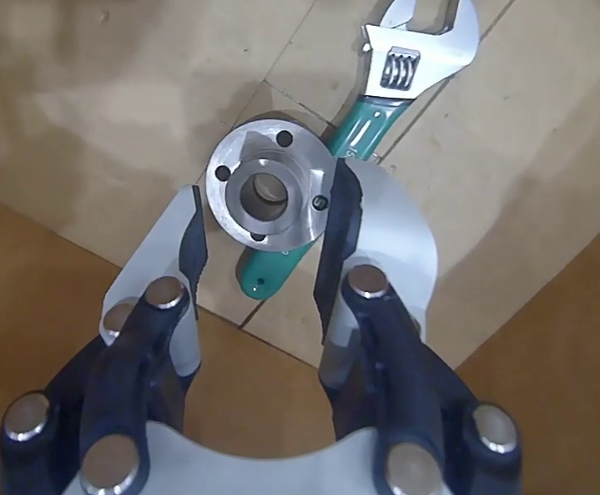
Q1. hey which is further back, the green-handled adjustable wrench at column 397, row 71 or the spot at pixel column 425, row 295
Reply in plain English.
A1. Between the spot at pixel column 425, row 295 and the green-handled adjustable wrench at column 397, row 71, the one that lies farther from the camera is the green-handled adjustable wrench at column 397, row 71.

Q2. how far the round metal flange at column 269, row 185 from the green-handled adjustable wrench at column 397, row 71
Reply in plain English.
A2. The real-world distance between the round metal flange at column 269, row 185 and the green-handled adjustable wrench at column 397, row 71 is approximately 68 mm.

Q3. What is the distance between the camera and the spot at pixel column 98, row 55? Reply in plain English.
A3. Along the camera's viewing axis, the spot at pixel column 98, row 55 is 145 mm out.

